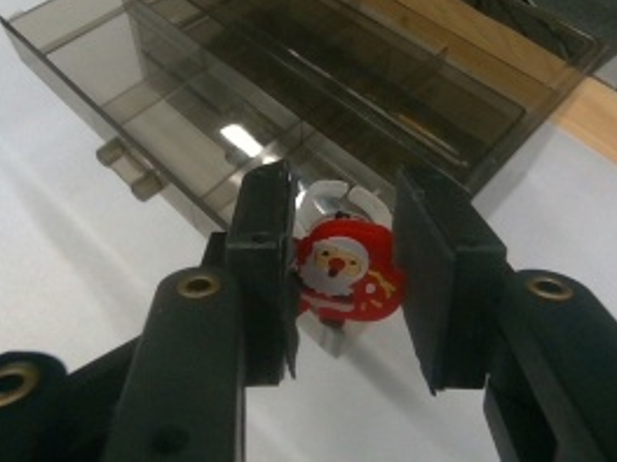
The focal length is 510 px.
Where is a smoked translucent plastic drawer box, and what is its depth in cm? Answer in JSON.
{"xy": [235, 59], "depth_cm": 25.5}
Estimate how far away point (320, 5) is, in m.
0.348
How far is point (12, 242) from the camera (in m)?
0.286
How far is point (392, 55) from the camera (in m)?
0.328
